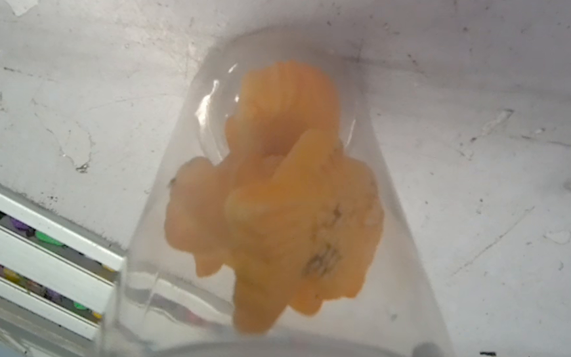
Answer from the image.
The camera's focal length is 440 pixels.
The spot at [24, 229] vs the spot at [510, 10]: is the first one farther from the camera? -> Yes
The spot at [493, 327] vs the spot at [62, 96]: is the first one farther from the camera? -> Yes
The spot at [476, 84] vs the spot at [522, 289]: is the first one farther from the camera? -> No
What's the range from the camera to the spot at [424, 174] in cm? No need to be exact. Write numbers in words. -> Seventeen centimetres
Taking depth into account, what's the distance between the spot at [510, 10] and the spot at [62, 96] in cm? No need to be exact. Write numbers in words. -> Sixteen centimetres
